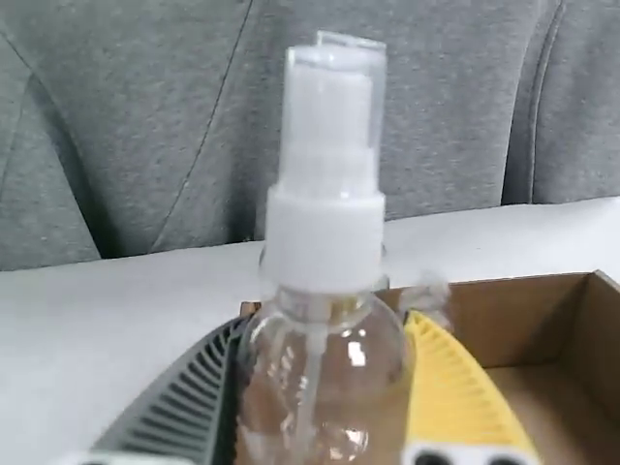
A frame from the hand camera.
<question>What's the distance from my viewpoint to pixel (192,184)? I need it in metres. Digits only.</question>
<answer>0.322</answer>
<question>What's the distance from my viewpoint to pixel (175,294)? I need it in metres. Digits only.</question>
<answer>0.287</answer>
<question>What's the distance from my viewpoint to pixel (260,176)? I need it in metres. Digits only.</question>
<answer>0.327</answer>
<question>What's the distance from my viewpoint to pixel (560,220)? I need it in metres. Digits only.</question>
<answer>0.347</answer>
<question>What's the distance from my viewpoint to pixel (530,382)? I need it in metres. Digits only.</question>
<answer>0.209</answer>
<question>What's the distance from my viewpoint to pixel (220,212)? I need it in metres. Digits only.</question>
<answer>0.342</answer>
